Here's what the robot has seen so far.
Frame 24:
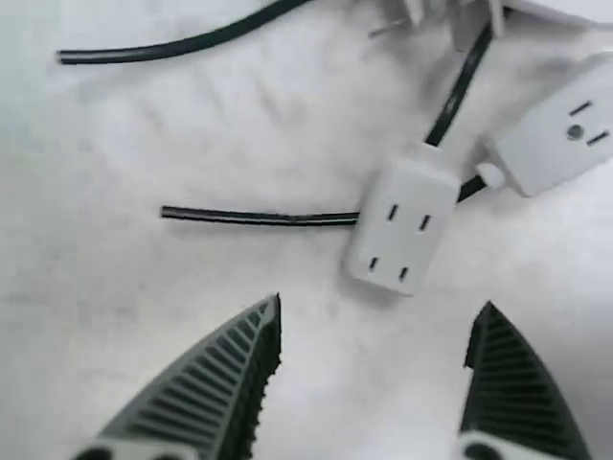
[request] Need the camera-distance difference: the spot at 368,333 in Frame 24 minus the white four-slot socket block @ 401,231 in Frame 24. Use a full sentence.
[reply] The camera's distance to the spot at 368,333 in Frame 24 is greater than its distance to the white four-slot socket block @ 401,231 in Frame 24 by 3.4 centimeters.
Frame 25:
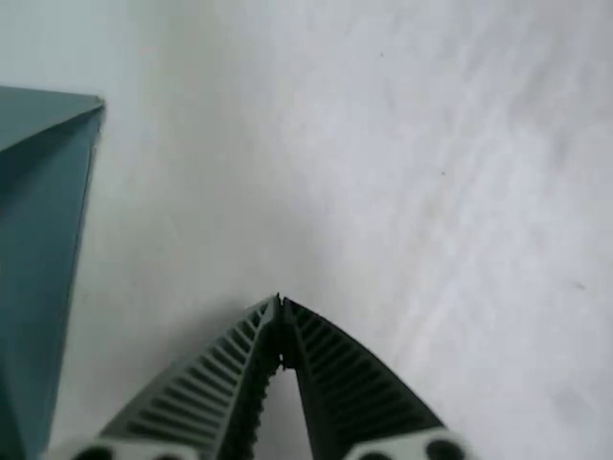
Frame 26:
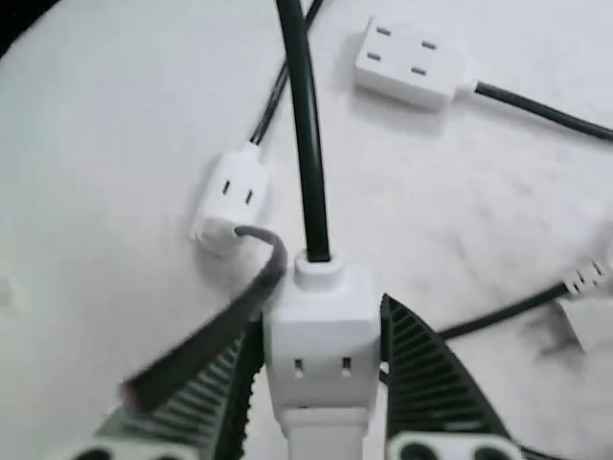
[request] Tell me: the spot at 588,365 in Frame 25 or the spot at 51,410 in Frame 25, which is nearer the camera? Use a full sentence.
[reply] Weighing the spot at 588,365 in Frame 25 against the spot at 51,410 in Frame 25 for camera distance, the nearer is the spot at 588,365 in Frame 25.
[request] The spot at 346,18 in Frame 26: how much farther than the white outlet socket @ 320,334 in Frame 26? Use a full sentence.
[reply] The depth offset of the spot at 346,18 in Frame 26 relative to the white outlet socket @ 320,334 in Frame 26 is 12.3 centimeters.
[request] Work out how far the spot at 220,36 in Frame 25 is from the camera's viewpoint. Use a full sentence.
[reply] From the lens, the spot at 220,36 in Frame 25 is about 15.3 centimeters away.
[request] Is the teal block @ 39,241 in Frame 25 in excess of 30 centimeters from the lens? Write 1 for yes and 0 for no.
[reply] 0
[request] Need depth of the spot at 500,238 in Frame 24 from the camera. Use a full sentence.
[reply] The camera is separated from the spot at 500,238 in Frame 24 by 18.1 centimeters.
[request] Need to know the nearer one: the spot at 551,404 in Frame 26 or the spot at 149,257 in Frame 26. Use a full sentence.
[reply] Depth-wise, of the spot at 551,404 in Frame 26 and the spot at 149,257 in Frame 26, the nearer is the spot at 551,404 in Frame 26.
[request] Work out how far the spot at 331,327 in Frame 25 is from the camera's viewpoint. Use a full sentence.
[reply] The range from the camera to the spot at 331,327 in Frame 25 is 11.1 centimeters.
